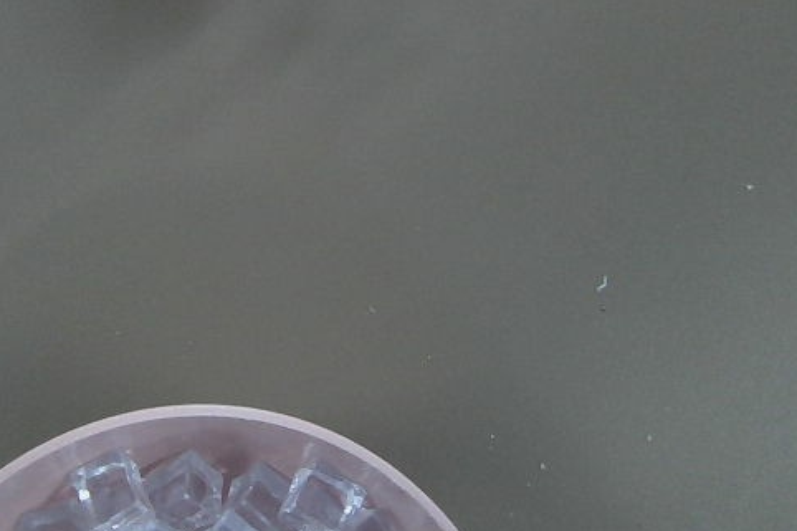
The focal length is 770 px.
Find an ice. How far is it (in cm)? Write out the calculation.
Pixel: (182, 488)
Edges: (155, 512), (221, 475)
Apparent size = sqrt((221 - 155)^2 + (512 - 475)^2) = 76 px
Real size ≈ 2.8 cm
Depth = focal length * real size / apparent size = 770 * 2.8 / 76 = 28.4 cm
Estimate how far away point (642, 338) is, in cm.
34.3
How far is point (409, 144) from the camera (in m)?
0.35
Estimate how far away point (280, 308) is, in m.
0.33
